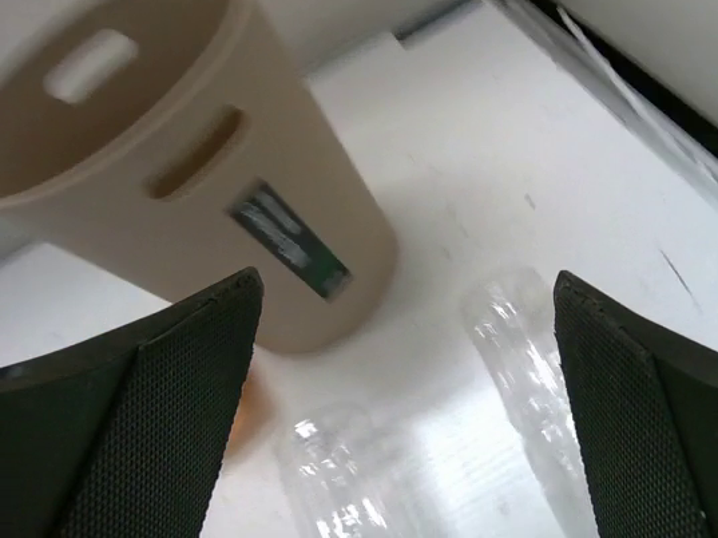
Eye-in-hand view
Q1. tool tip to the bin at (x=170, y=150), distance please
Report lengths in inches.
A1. The gap is 5.8 in.

